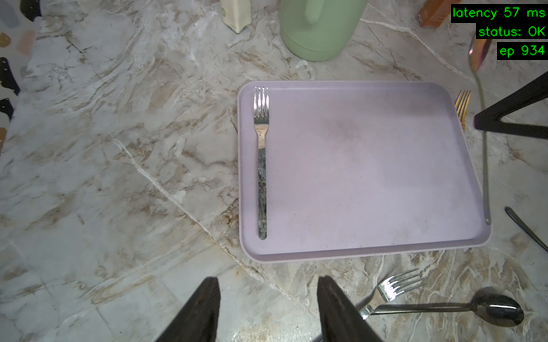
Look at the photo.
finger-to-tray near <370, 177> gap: 26.5 centimeters.
